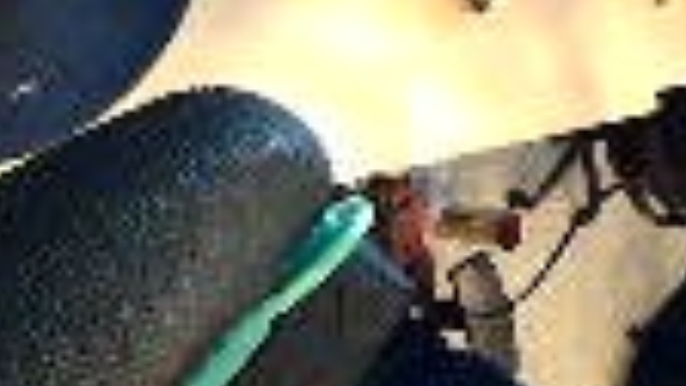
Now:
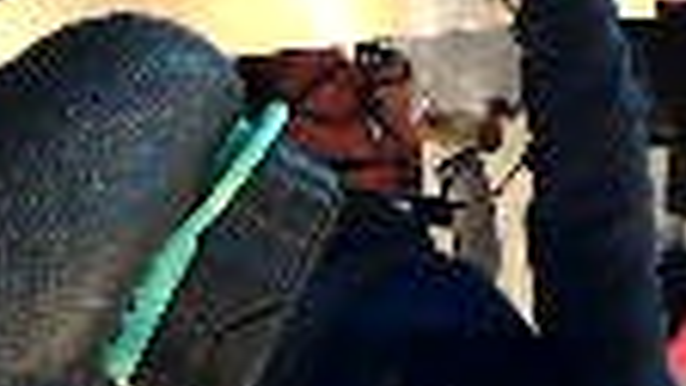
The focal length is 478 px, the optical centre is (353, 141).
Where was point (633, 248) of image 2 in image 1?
moved
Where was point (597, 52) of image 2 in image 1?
moved
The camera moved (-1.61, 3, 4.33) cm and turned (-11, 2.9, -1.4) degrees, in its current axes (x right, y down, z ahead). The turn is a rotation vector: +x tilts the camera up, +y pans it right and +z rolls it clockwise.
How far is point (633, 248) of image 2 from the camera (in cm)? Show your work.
Match in image 1: it moved, so can't triangulate
Depth ~ 36.9 cm
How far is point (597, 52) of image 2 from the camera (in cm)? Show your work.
Match in image 1: it moved, so can't triangulate
Depth ~ 38.1 cm
